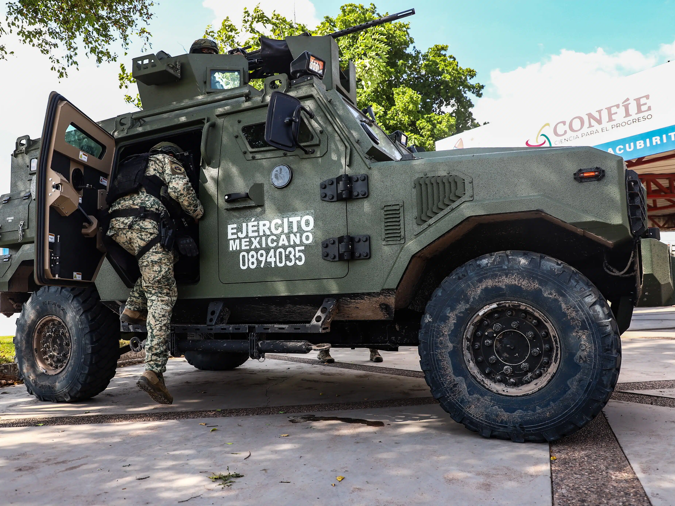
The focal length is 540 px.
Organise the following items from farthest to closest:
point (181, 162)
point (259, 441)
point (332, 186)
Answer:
point (181, 162) > point (332, 186) > point (259, 441)

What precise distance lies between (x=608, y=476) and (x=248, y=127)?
3.10 meters

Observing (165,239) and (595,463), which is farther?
(165,239)

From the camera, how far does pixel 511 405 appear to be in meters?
2.85

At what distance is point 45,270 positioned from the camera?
379 centimetres

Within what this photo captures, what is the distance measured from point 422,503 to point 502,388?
1.06 m

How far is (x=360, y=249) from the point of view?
11.3ft

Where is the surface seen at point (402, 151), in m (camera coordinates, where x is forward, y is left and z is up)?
(4.56, -0.55, 0.86)

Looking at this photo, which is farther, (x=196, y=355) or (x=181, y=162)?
(x=196, y=355)

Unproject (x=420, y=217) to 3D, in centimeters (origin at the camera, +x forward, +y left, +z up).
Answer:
(328, -50, 21)

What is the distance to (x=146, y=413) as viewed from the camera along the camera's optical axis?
12.9ft

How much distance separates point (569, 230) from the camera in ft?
10.3

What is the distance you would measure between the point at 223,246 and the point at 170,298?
22.0 inches

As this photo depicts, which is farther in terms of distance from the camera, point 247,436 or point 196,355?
point 196,355

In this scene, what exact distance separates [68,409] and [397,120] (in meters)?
15.9

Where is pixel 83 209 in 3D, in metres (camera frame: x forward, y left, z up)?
(4.18, 1.99, 0.34)

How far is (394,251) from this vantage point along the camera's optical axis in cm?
335

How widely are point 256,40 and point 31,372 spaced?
35.5 ft

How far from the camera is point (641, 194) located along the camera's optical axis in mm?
3020

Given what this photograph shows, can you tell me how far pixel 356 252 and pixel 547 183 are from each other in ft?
3.93

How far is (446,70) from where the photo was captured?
25.1m

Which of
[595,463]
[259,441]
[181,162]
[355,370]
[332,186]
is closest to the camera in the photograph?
[595,463]

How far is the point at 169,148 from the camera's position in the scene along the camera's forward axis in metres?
4.29
